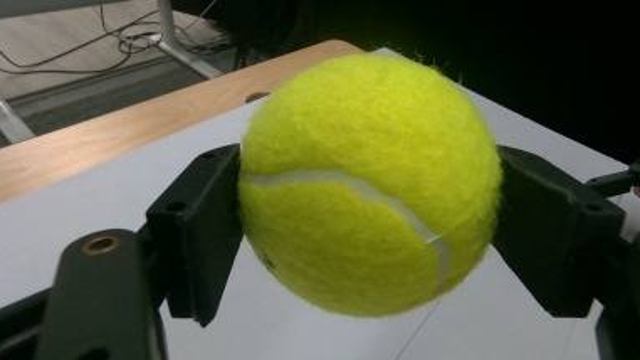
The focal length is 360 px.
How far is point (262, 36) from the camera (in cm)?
178.5
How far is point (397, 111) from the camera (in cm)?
8.1
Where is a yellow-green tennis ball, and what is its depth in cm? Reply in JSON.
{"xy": [372, 172], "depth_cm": 7.8}
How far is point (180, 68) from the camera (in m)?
1.798
